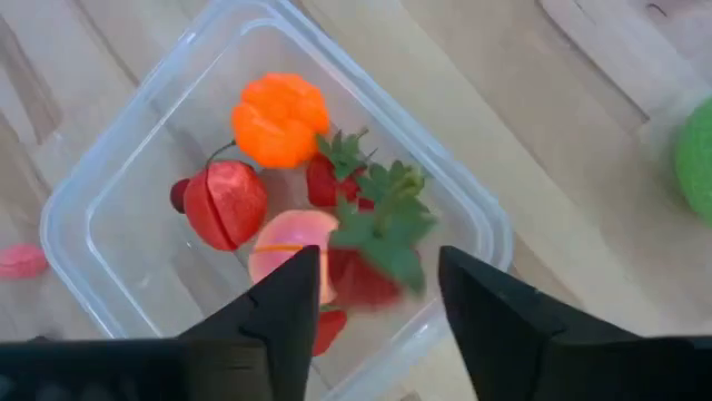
Prompt: From the wrist camera's view, which side of the red fruit @ x=226, y=194 faces toward the gripper: right or left?
Response: right

Prompt: To bring the strawberry @ x=335, y=167 into the middle of the view after focusing on the red fruit @ x=226, y=194, should I tell the operator to pan right or left?
Response: right

Prompt: Someone faces the lens and wants the green fruit @ x=693, y=155. Starting from the strawberry @ x=335, y=167, which way should they reach, their right or left?
Response: left

Prompt: Would a rightward sideways sweep of the gripper, in the camera's view, be the direction that could clip the green fruit @ x=693, y=155?
Response: yes

